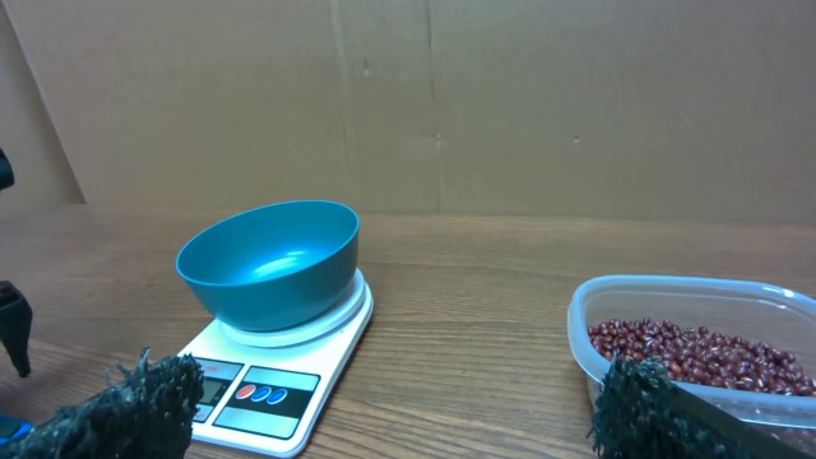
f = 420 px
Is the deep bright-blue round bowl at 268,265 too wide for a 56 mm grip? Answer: yes
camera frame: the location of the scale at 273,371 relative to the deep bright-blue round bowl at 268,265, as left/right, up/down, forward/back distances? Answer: right: 42 mm, then down: 77 mm, then back: 115 mm
